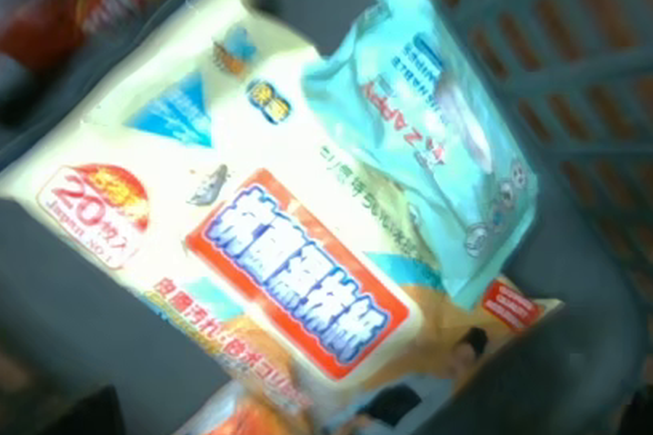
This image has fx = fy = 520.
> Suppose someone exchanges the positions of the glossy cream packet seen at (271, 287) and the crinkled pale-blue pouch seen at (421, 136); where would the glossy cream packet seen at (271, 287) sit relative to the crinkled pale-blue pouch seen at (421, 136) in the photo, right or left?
right
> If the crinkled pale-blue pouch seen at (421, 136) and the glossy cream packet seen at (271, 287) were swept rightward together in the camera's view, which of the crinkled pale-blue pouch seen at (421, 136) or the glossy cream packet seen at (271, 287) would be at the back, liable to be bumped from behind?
the glossy cream packet
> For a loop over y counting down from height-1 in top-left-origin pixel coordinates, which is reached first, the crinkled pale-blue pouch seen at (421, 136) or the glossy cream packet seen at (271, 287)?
the glossy cream packet
